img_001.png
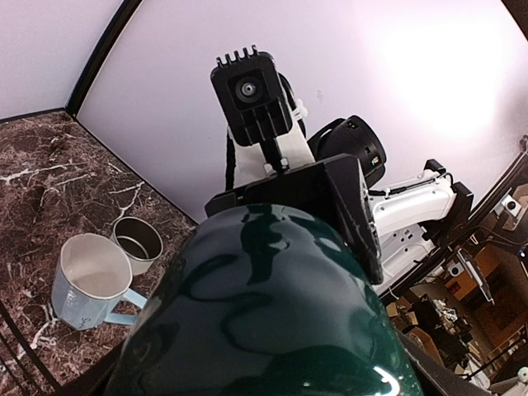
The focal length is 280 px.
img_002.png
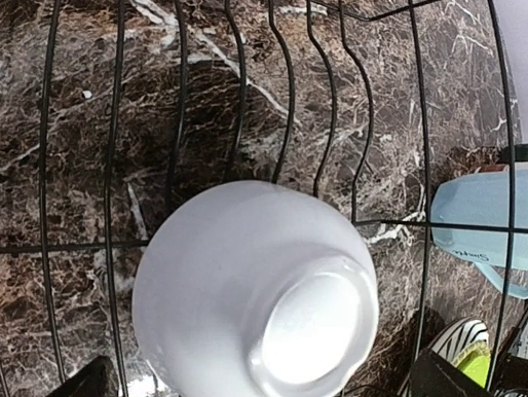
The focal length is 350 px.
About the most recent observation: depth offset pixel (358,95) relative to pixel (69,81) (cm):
10
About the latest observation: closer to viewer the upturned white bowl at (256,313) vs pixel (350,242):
upturned white bowl at (256,313)
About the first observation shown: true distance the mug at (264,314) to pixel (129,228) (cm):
39
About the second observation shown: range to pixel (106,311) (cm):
15
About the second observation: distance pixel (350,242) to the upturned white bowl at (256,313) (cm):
5
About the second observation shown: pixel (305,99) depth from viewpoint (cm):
21
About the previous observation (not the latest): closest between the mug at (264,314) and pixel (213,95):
mug at (264,314)
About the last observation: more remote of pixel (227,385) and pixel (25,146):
pixel (25,146)
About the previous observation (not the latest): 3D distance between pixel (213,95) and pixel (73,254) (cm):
47
